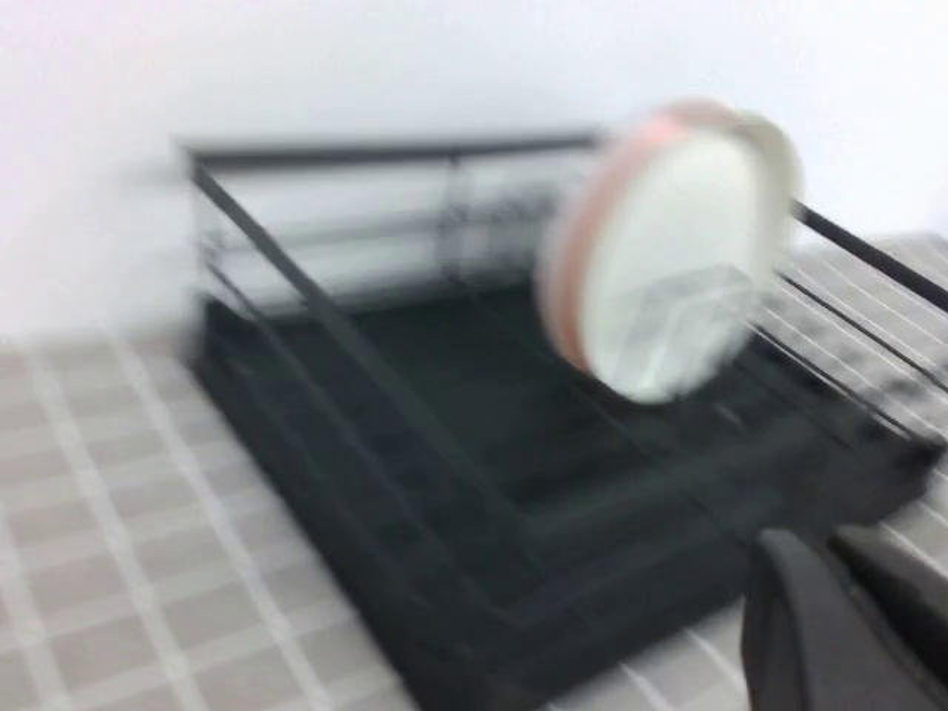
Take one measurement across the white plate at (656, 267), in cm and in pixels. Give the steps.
Physical size ≈ 17.6 cm
Opposite edges: (588, 371), (765, 120)
Size in pixels = √((765 − 588)² + (371 − 120)²) = 307 px
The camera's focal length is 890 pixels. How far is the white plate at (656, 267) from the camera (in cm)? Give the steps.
Depth = focal length × physical size ÷ size in pixels = 890 × 17.6 ÷ 307 = 51.0 cm
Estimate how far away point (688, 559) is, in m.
0.473
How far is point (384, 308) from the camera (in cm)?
60.5
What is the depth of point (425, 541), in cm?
44.2
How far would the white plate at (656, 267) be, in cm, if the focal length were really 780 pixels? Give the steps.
Depth = focal length × physical size ÷ size in pixels = 780 × 17.6 ÷ 307 = 44.7 cm
